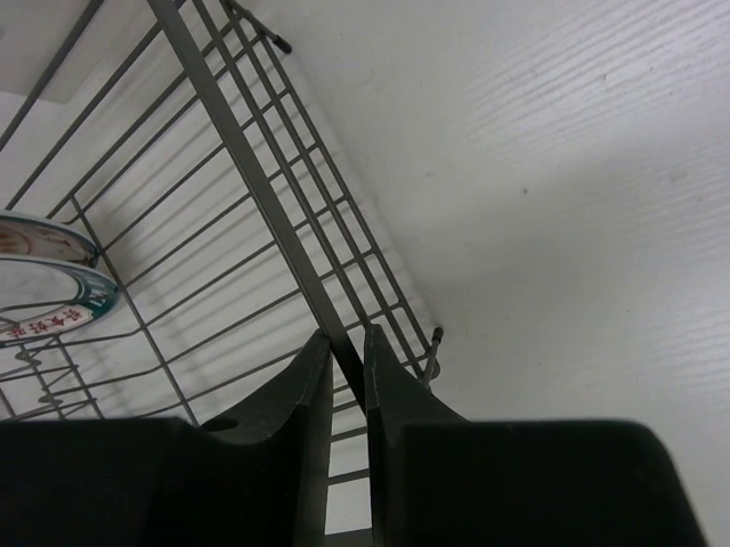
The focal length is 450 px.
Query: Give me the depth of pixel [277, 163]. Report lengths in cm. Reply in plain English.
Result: 26.1 centimetres.
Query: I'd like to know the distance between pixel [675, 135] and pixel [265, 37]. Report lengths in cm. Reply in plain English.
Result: Around 20.4 centimetres.
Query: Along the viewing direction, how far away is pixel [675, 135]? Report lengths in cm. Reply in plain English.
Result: Roughly 18.3 centimetres from the viewpoint.
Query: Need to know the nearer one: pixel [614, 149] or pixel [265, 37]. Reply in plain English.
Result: Pixel [614, 149] is closer.
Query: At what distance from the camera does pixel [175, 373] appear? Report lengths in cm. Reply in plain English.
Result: Depth: 35.7 centimetres.
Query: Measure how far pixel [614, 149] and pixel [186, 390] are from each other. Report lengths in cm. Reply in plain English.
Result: It comes to 33.3 centimetres.
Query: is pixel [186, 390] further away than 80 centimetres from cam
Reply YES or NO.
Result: NO
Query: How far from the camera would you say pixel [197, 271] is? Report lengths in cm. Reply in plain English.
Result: 31.7 centimetres.
